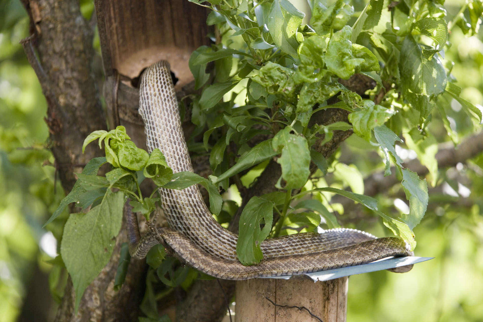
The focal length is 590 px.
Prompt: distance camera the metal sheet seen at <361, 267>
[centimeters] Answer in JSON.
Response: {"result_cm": 60.4}

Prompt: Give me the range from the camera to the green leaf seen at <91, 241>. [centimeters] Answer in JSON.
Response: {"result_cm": 51.6}

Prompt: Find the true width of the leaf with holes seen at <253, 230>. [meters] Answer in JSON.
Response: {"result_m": 0.031}

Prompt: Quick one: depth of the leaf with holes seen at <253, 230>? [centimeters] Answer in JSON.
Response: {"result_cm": 60.2}

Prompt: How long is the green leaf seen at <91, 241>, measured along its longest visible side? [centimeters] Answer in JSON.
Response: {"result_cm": 10.8}

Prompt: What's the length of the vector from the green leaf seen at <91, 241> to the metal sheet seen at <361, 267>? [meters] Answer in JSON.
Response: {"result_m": 0.271}

